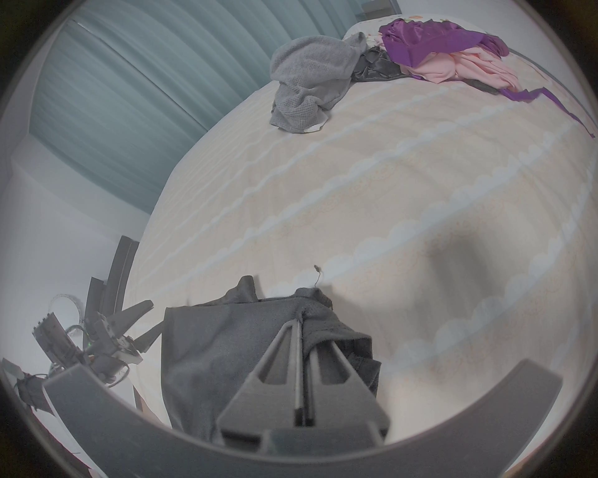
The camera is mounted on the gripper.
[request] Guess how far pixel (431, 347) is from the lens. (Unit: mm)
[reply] 69
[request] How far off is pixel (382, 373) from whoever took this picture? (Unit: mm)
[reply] 78
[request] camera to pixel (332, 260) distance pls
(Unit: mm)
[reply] 126
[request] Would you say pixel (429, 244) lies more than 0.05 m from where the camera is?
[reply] Yes
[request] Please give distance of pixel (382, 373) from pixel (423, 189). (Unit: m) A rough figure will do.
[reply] 0.14
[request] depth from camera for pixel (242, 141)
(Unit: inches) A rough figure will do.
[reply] 14
